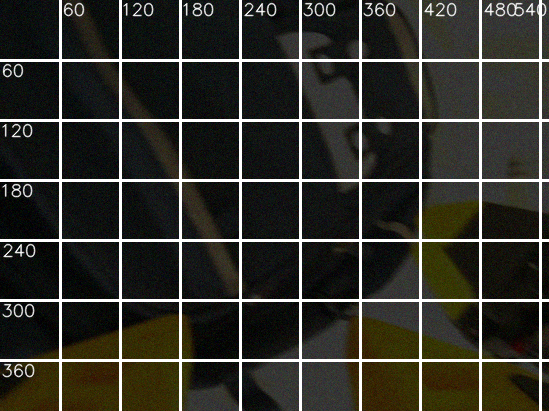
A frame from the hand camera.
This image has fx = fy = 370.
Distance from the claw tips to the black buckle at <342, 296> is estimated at 16 centimetres.
